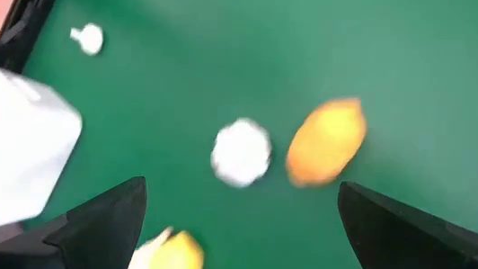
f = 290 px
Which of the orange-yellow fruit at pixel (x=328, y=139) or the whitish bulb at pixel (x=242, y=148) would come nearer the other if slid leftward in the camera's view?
the orange-yellow fruit
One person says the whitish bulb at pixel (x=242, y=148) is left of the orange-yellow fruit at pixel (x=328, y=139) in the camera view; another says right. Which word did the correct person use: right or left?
left
